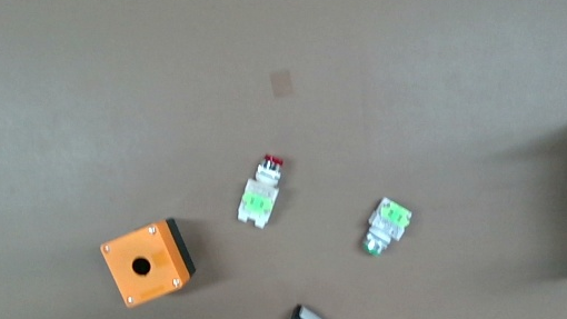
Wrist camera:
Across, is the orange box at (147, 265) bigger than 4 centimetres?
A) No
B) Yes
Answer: B)
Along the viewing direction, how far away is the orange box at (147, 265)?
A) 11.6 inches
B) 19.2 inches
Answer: B)
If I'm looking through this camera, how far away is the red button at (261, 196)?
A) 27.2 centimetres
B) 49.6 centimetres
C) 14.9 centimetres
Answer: B)
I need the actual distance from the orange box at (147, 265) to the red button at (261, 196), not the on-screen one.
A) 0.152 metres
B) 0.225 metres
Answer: A)
